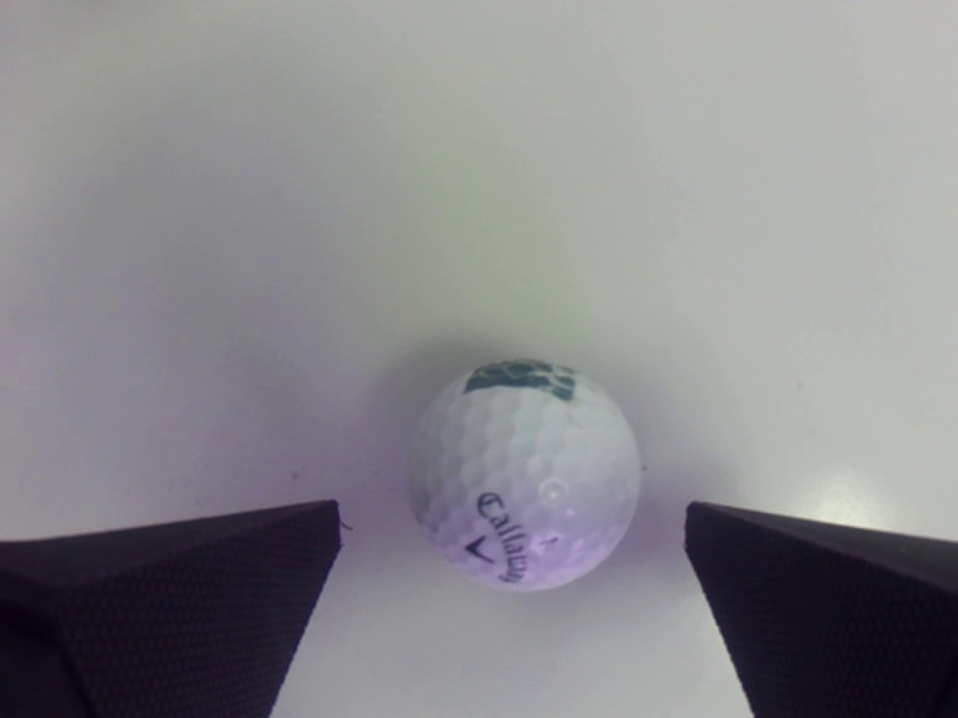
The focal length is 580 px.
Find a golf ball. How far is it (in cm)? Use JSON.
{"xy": [524, 473], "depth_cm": 8.8}
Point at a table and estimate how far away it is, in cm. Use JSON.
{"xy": [742, 195], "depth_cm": 13.1}
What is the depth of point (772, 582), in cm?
7.8
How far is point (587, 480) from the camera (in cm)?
9.1
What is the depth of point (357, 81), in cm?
14.1
